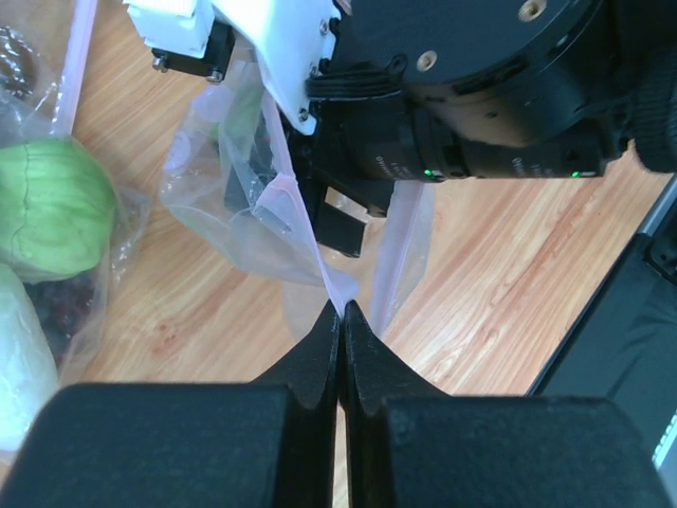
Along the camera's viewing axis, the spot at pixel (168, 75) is 37.5 centimeters out.
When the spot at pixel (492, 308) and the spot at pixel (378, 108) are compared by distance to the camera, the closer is the spot at pixel (378, 108).
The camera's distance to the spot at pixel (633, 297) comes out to 40.2 centimeters.
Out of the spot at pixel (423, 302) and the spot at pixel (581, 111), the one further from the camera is the spot at pixel (423, 302).
